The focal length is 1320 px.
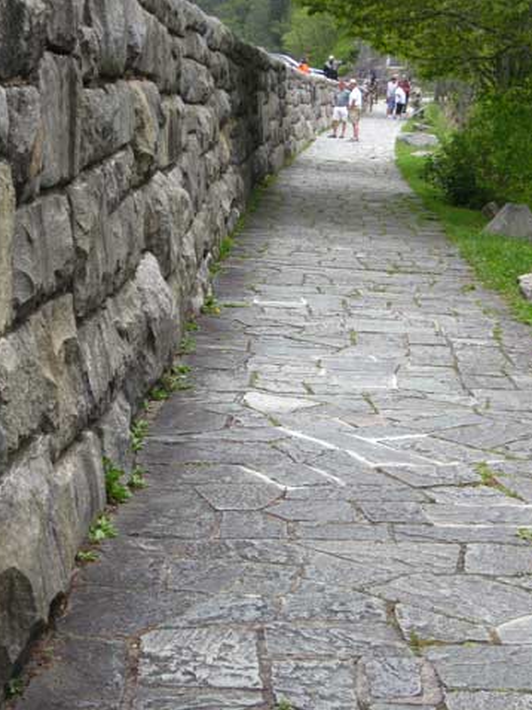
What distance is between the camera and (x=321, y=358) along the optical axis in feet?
25.1

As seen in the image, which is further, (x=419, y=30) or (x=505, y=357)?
(x=419, y=30)

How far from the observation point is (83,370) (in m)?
4.45

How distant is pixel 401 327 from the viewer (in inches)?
345

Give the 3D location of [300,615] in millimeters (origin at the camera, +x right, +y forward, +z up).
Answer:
(104, 3965, -779)

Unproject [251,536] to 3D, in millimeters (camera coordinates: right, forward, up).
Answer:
(-50, 4634, -637)

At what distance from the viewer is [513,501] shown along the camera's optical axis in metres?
5.14

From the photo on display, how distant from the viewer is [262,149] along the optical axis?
1767cm

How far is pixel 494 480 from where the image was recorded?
5409mm

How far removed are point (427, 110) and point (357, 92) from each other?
48.2 feet

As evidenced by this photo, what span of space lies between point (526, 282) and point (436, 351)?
225 cm

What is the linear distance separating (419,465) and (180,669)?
7.29 ft

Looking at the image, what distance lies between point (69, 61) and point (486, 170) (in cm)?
1295

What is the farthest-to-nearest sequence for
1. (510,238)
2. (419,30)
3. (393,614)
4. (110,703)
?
(419,30) → (510,238) → (393,614) → (110,703)

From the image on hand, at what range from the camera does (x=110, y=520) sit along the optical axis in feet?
15.4

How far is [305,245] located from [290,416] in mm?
6554

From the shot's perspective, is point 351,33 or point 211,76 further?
point 351,33

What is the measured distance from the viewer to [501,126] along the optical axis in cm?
1475

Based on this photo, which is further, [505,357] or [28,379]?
[505,357]

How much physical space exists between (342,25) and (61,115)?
13.9 m

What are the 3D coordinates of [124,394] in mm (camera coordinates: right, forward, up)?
(-589, 5474, -163)

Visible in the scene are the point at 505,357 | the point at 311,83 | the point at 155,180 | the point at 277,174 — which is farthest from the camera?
the point at 311,83

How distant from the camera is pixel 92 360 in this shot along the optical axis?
4.66 meters
